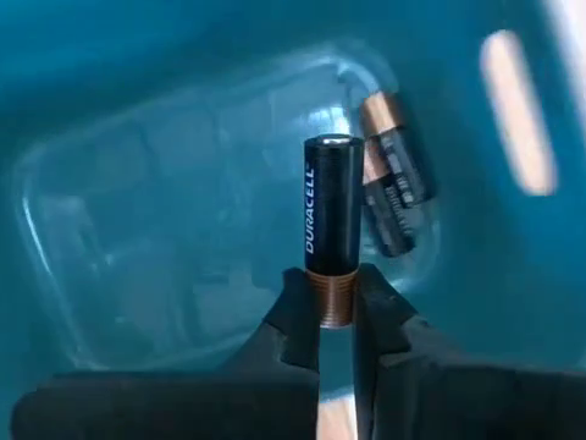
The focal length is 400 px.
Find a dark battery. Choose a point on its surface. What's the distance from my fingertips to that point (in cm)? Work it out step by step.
Where the fingertips would meet: pixel (315, 292), depth ≈ 10.9 cm
Dark battery: pixel (381, 115), depth ≈ 16.0 cm
Ahead = object depth − fingertip depth = 16.0 − 10.9 = 5.1 cm
Right of the fingertips ≈ 3.2 cm
Down from the fingertips ≈ -6.3 cm
Distance = √(ahead² + right² + down²) = √(5.1² + 3.2² + (-6.3)²) = 8.7 cm
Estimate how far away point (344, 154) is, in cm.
8.7
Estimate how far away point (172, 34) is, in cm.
13.8
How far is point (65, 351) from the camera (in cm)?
17.5
